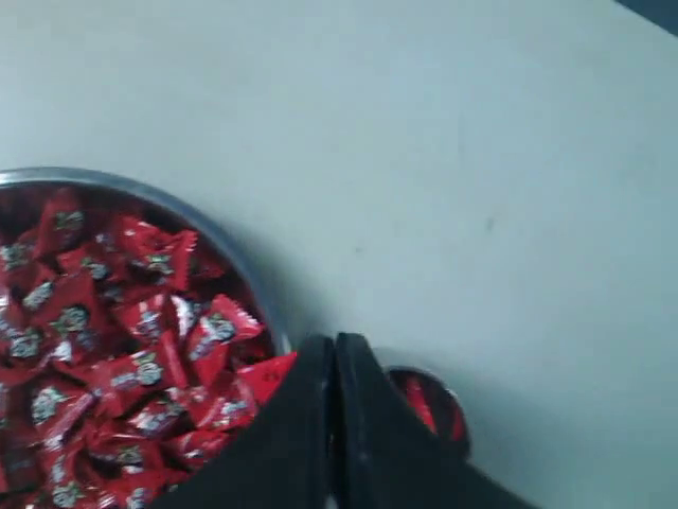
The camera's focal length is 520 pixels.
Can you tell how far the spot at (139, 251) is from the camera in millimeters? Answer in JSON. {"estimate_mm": 252}
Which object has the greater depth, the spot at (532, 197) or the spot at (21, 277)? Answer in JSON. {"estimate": "spot at (532, 197)"}
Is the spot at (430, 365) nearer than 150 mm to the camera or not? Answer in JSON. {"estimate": false}
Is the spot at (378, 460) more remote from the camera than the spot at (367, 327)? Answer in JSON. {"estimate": false}
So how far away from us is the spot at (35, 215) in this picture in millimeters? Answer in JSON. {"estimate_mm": 255}
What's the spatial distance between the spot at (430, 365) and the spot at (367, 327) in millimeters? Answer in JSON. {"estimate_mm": 43}
